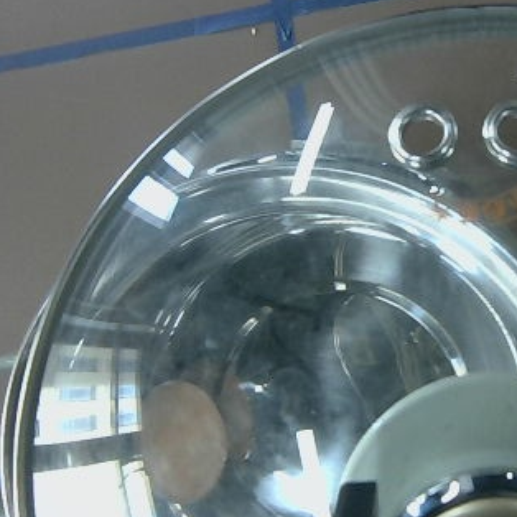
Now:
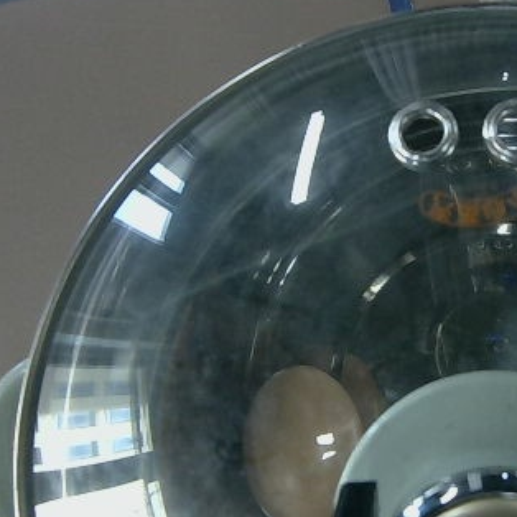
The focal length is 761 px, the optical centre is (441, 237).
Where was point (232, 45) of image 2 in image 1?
[163, 123]
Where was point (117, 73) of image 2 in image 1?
[72, 138]
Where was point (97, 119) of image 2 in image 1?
[54, 173]
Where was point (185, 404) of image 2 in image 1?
hidden
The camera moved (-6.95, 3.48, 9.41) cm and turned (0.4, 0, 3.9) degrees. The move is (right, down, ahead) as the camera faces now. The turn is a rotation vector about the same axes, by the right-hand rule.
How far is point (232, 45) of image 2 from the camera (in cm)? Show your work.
Same point in image 1: (163, 123)
Lens distortion: small
Without the rotation = (163, 123) rotated by (-0.4, 0, -3.9) degrees = (156, 148)
Disparity in y = 148 - 45 = 103 px
Pixels from centre = 148 - 237 = -89 px
Depth = (focal length · move down - pixels from centre · move ahead) / disparity = (761 · 3.48 - (-89) · 9.41) / 103 = (2648.28 - (-837.49)) / 103 = 3485.77 / 103 = 33.8 cm
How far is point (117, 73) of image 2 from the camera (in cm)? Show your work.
Same point in image 1: (72, 138)
Lens distortion: small
Without the rotation = (72, 138) rotated by (-0.4, 0, -3.9) degrees = (67, 169)
Disparity in y = 169 - 73 = 96 px
Pixels from centre = 169 - 237 = -68 px
Depth = (focal length · move down - pixels from centre · move ahead) / disparity = (761 · 3.48 - (-68) · 9.41) / 96 = (2648.28 - (-639.88)) / 96 = 3288.16 / 96 = 34.3 cm
